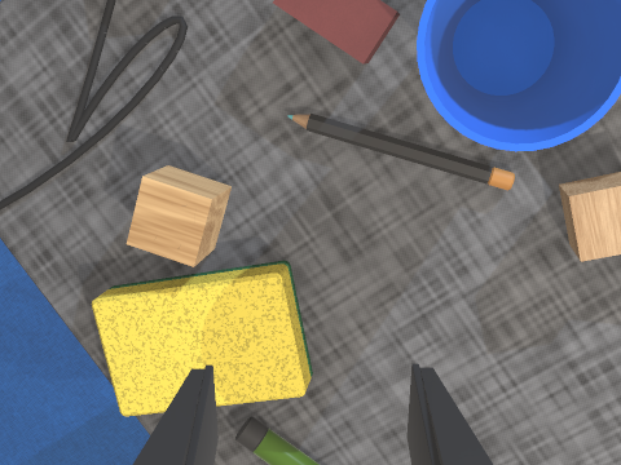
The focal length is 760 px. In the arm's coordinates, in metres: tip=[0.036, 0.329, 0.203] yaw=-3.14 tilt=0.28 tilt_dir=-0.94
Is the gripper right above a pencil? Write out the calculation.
Pencil: at (406, 150)
Going straight down, the gripper lands at: (396, 170)
Error right in the image ≈ 0.006 m
Error up in the image ≈ 0.012 m
Image right, in the arm's axes = (cos(yaw), sin(yaw)) = (cos(-3.14), sin(-3.14)) = (-1.000, -0.002)
Image up, in the arm's axes = (-sin(yaw), cos(yaw)) = (0.002, -1.000)
Move = error right · image right + error up · image up = 0.006 · (-1.000, -0.002) + 0.012 · (0.002, -1.000) = (-0.006, -0.012) m
Goal = tip + move = (0.036, 0.329) + (-0.006, -0.012) = (0.030, 0.317) m
Length of the move = √((-0.006)² + (-0.012)²) = 0.013 m
Lined up (within 0.02 m)? 0.013 < 0.02, so yes
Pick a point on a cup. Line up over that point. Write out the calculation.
Cup: at (525, 66)
Going straight down, the gripper lands at: (396, 170)
Error right in the image ≈ 0.065 m
Error up in the image ≈ 0.056 m
Image right, in the arm's axes = (cos(yaw), sin(yaw)) = (cos(-3.14), sin(-3.14)) = (-1.000, -0.002)
Image up, in the arm's axes = (-sin(yaw), cos(yaw)) = (0.002, -1.000)
Move = error right · image right + error up · image up = 0.065 · (-1.000, -0.002) + 0.056 · (0.002, -1.000) = (-0.065, -0.056) m
Goal = tip + move = (0.036, 0.329) + (-0.065, -0.056) = (-0.029, 0.273) m
Length of the move = √((-0.065)² + (-0.056)²) = 0.086 m
Lined up before moving (within 0.02 m)? 0.086 ≥ 0.02, so no
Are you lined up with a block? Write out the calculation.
Block: at (346, 22)
Going straight down, the gripper lands at: (396, 170)
Error right in the image ≈ -0.025 m
Error up in the image ≈ 0.077 m
Image right, in the arm's axes = (cos(yaw), sin(yaw)) = (cos(-3.14), sin(-3.14)) = (-1.000, -0.002)
Image up, in the arm's axes = (-sin(yaw), cos(yaw)) = (0.002, -1.000)
Move = error right · image right + error up · image up = -0.025 · (-1.000, -0.002) + 0.077 · (0.002, -1.000) = (0.025, -0.077) m
Goal = tip + move = (0.036, 0.329) + (0.025, -0.077) = (0.061, 0.252) m
Length of the move = √(0.025² + (-0.077)²) = 0.081 m
Lined up (within 0.02 m)? 0.081 ≥ 0.02, so no
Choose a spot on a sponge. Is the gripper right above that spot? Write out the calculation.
Sponge: at (205, 330)
Going straight down, the gripper lands at: (396, 170)
Error right in the image ≈ -0.102 m
Error up in the image ≈ -0.088 m
Image right, in the arm's axes = (cos(yaw), sin(yaw)) = (cos(-3.14), sin(-3.14)) = (-1.000, -0.002)
Image up, in the arm's axes = (-sin(yaw), cos(yaw)) = (0.002, -1.000)
Move = error right · image right + error up · image up = -0.102 · (-1.000, -0.002) + (-0.088) · (0.002, -1.000) = (0.102, 0.088) m
Goal = tip + move = (0.036, 0.329) + (0.102, 0.088) = (0.138, 0.417) m
Length of the move = √(0.102² + 0.088²) = 0.135 m
Lined up (within 0.02 m)? 0.135 ≥ 0.02, so no
